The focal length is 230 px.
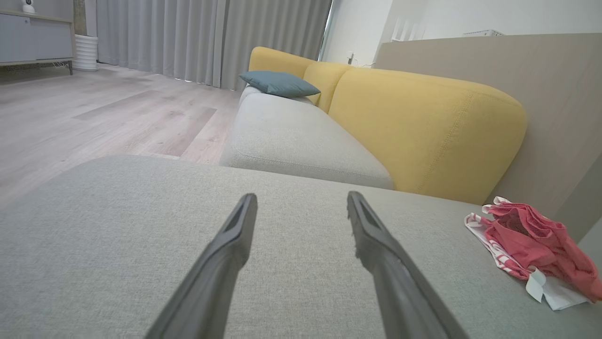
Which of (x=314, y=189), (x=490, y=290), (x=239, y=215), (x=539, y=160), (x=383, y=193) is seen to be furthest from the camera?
(x=539, y=160)

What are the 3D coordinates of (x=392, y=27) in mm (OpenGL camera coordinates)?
(692, 1155, -1711)

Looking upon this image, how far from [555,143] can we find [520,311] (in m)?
0.640

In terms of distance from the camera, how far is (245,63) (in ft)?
11.234

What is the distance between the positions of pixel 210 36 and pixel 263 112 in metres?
2.989

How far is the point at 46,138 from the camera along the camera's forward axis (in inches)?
42.69

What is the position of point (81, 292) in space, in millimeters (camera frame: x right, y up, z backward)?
(-194, -100, -193)

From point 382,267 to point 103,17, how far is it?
441.2cm

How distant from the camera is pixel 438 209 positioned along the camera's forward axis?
515mm

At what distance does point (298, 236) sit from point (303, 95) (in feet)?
5.429

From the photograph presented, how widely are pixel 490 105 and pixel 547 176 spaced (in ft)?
0.917

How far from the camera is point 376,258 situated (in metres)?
0.075

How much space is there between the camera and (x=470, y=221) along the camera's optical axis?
1.505ft

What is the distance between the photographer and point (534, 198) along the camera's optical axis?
0.677 metres

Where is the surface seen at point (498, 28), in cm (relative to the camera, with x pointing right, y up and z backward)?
(101.8, 78.3, -112.3)

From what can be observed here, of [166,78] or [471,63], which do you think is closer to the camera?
[471,63]

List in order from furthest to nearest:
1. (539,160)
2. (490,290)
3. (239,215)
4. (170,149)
(170,149) → (539,160) → (490,290) → (239,215)

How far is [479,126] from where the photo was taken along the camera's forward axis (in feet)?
2.119

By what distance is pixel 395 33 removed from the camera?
170.1 centimetres

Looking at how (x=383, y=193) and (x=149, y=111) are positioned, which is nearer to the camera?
(x=383, y=193)

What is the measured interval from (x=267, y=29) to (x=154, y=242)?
148.57 inches

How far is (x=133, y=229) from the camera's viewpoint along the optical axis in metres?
0.267

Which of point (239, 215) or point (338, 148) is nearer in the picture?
point (239, 215)
